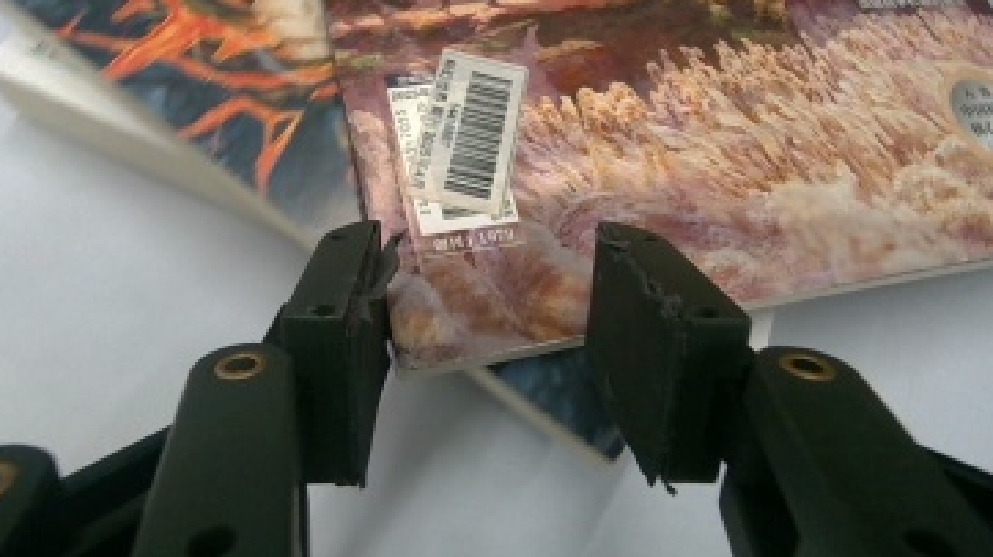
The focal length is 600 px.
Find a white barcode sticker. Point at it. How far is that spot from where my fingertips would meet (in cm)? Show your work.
Where the fingertips would meet: pixel (505, 290), depth: about 11.2 cm
White barcode sticker: pixel (467, 149), depth: about 11.8 cm
Ahead = object depth - fingertip depth = 11.8 - 11.2 = 0.6 cm
Right of the fingertips: about -0.7 cm
Down from the fingertips: about -2.8 cm
Distance = sqrt(ahead^2 + right^2 + down^2) = sqrt(0.6^2 + (-0.7)^2 + (-2.8)^2) = 2.9 cm
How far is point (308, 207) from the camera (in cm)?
12.1
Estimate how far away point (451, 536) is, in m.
0.123
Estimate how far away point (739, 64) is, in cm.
14.1
